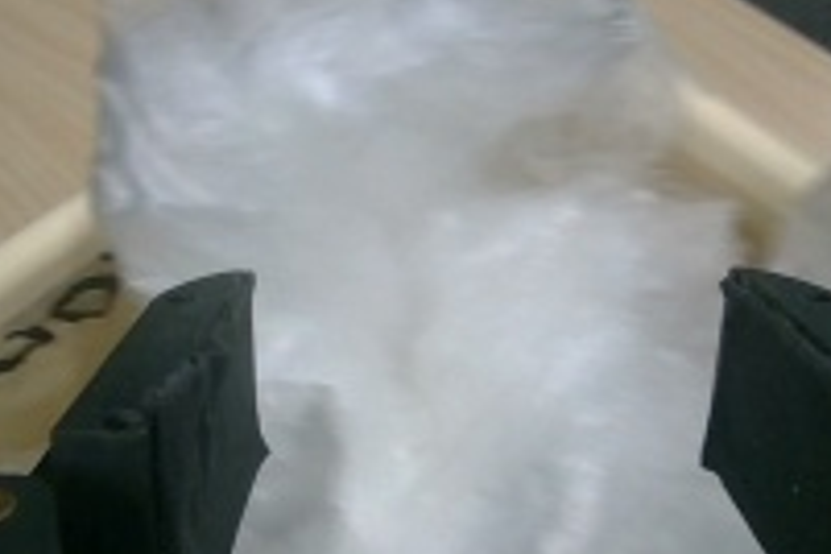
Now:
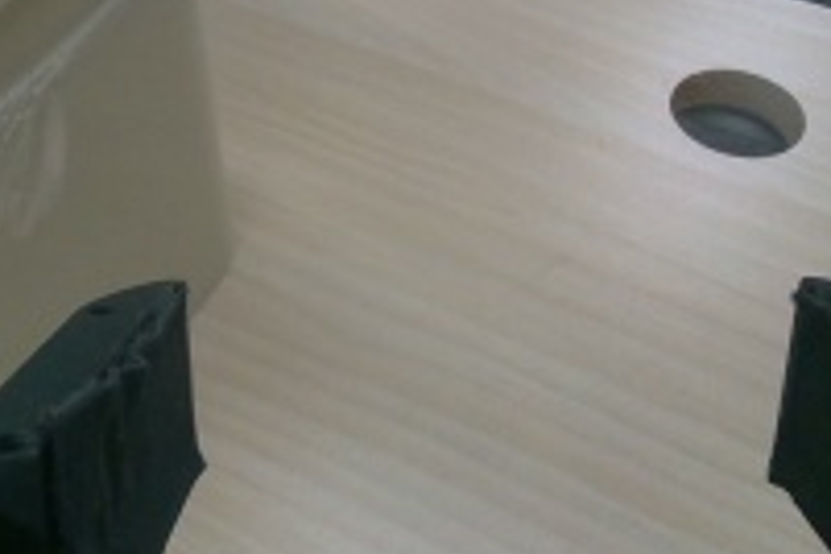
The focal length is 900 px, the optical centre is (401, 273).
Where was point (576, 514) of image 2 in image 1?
out of view
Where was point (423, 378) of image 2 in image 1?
out of view
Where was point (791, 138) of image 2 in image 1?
out of view
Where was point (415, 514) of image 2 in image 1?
out of view
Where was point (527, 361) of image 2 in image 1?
out of view
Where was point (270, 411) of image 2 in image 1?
out of view
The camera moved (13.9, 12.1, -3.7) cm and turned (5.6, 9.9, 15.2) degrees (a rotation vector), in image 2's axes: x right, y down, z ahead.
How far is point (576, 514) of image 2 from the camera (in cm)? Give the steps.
Match in image 1: out of view, so can't triangulate
Depth ≈ 24.2 cm
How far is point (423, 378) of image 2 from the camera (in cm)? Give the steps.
Match in image 1: out of view, so can't triangulate
Depth ≈ 26.8 cm
